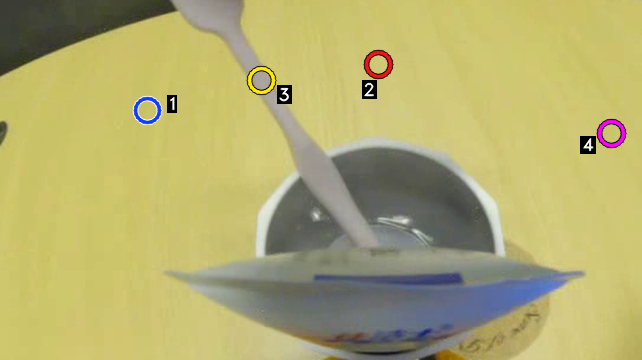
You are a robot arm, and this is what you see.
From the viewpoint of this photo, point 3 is 11.1 cm away.
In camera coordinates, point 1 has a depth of 32.5 cm.
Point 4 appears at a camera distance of 26.6 cm.
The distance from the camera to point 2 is 32.5 cm.
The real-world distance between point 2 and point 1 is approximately 22.2 cm.
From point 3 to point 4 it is 32.2 cm.
